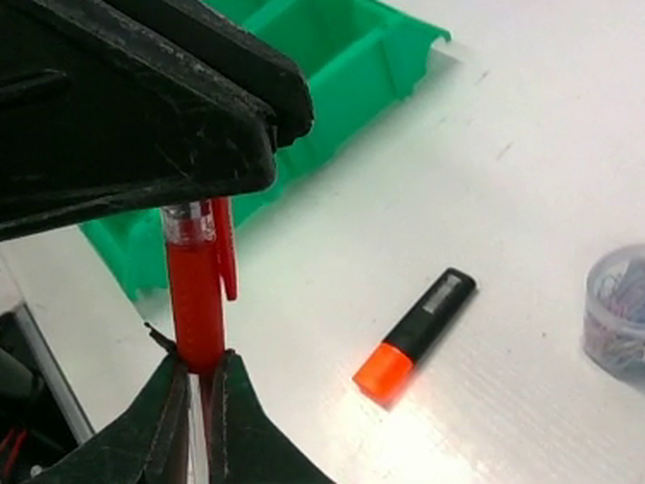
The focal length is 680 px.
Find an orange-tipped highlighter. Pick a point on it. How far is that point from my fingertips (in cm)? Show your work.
Where the fingertips would meet: at (202, 370), depth ≈ 14.9 cm
Orange-tipped highlighter: at (379, 378), depth ≈ 43.5 cm
Forward = object depth - fingertip depth = 43.5 - 14.9 = 28.6 cm
Right of the fingertips ≈ 10.3 cm
Down from the fingertips ≈ 4.2 cm
Distance = √(forward² + right² + down²) = √(28.6² + 10.3² + 4.2²) = 30.7 cm
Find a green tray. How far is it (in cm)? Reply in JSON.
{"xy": [361, 52], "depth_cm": 52.4}
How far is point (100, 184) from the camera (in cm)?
11.4
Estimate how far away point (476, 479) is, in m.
0.391
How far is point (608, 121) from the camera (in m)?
0.486
